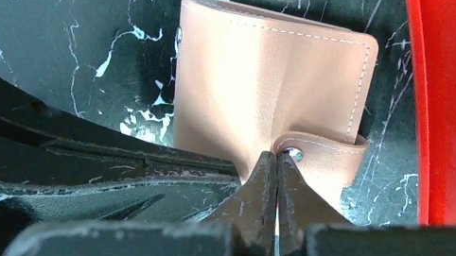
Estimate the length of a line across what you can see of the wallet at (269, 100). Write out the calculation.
Real size ≈ 8.1 cm
Edge pixels: (176, 79), (358, 122)
Apparent size = sqrt((358 - 176)^2 + (122 - 79)^2) = 187 px
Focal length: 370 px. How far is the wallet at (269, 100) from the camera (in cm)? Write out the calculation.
Depth = focal length * real size / apparent size = 370 * 8.1 / 187 = 16.0 cm
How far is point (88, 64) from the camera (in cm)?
18.7
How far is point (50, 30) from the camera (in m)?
0.185
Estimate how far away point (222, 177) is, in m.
0.156
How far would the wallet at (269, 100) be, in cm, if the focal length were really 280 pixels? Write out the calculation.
Depth = focal length * real size / apparent size = 280 * 8.1 / 187 = 12.1 cm
